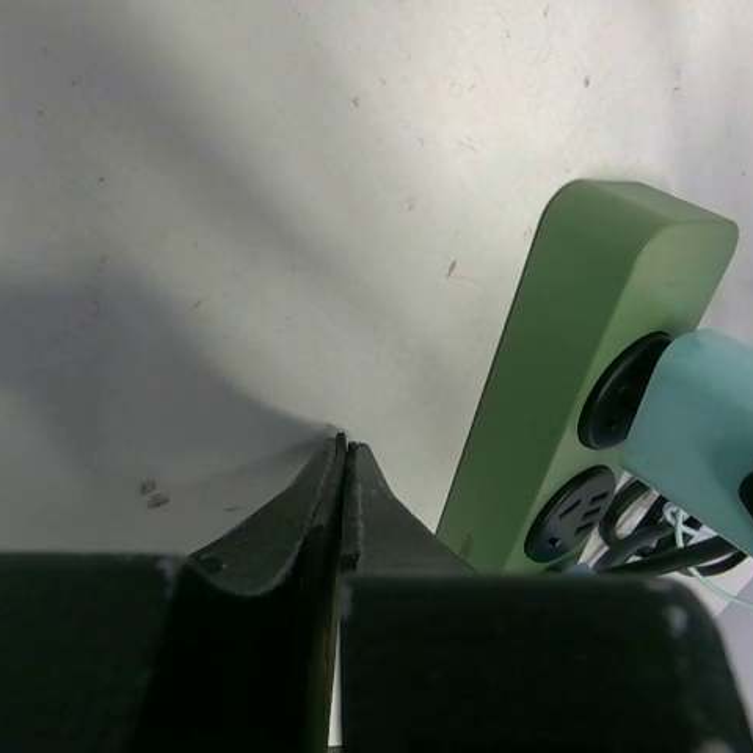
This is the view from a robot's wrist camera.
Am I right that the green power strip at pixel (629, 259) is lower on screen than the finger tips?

No.

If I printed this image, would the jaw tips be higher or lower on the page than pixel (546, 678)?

Higher.

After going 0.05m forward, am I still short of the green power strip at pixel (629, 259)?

No.

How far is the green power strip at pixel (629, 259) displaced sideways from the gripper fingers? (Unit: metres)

0.064 right

